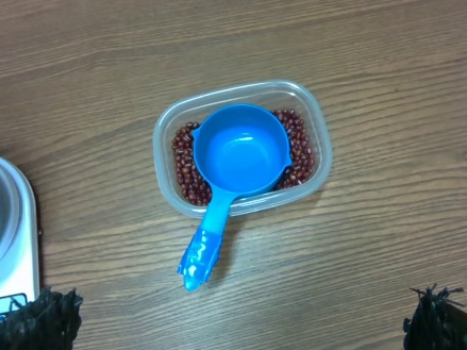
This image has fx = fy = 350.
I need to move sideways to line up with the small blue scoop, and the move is 7 millimetres left.
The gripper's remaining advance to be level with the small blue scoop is 270 millimetres.
